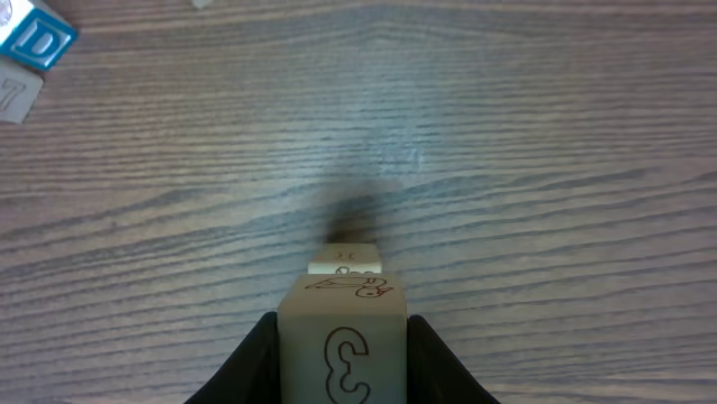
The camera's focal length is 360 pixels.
between the small pale wooden cube seen at <342, 310> and the numbered cube seen at <20, 84>, the one farther from the fingertips is the numbered cube.
In the image, the small pale wooden cube seen at <342, 310> is, relative to the blue-faced cube seen at <38, 35>, on the right.
In image terms, the vertical direction the small pale wooden cube seen at <342, 310> must move to reach the blue-faced cube seen at <38, 35> is up.
The depth of the small pale wooden cube seen at <342, 310> relative to the blue-faced cube seen at <38, 35>, from the camera's perspective: closer.
